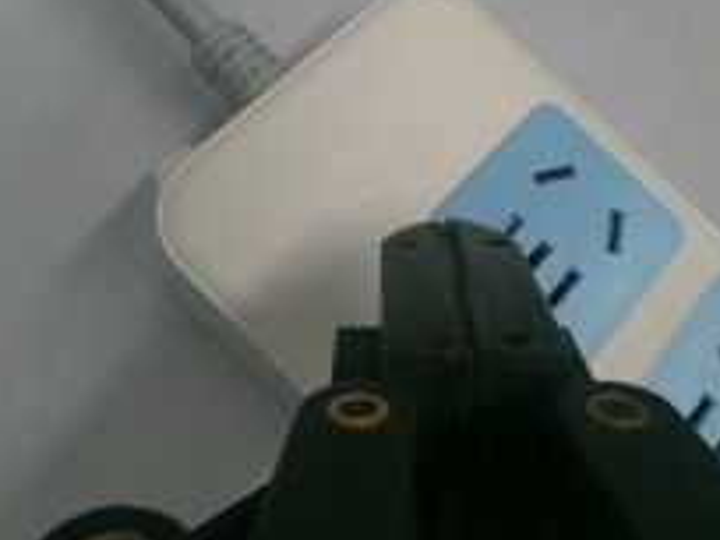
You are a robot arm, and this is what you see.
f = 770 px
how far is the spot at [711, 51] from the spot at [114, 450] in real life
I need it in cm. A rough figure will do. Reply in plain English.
Straight-line distance, the spot at [114, 450] to the spot at [711, 51]: 15 cm.
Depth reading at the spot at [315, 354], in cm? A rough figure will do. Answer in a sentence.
The z-distance from the camera to the spot at [315, 354] is 11 cm.
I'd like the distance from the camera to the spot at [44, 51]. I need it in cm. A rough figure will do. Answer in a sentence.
The spot at [44, 51] has a depth from the camera of 15 cm.
